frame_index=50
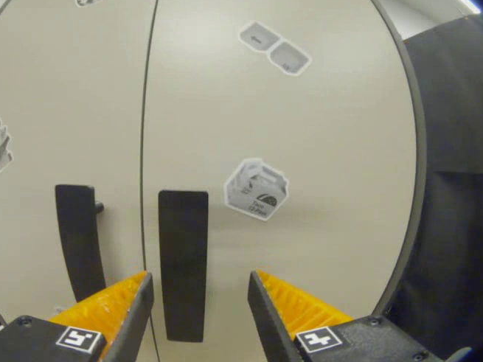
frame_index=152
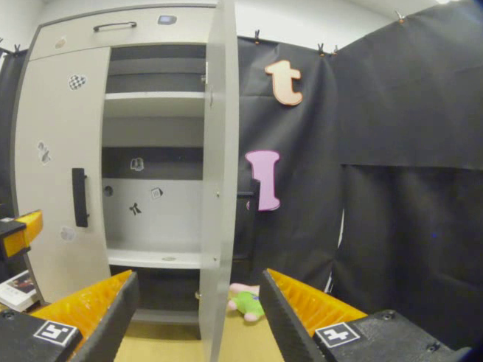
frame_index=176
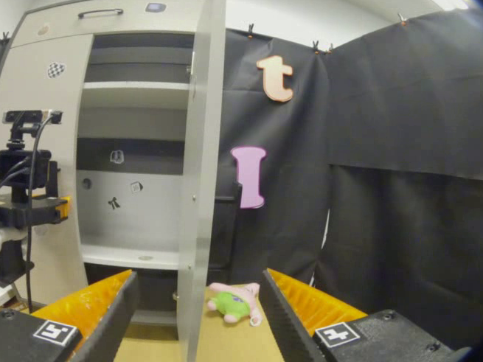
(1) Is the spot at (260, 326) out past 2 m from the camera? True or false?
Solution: False
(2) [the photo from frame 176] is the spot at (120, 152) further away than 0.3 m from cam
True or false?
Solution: True
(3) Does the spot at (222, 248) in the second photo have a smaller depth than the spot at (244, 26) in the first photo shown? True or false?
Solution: False
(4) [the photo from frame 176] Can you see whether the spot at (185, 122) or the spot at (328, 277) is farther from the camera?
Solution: The spot at (328, 277)
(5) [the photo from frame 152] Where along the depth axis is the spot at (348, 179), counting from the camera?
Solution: Approx. 1.200 m
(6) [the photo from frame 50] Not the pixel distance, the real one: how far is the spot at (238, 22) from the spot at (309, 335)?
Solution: Approx. 0.239 m
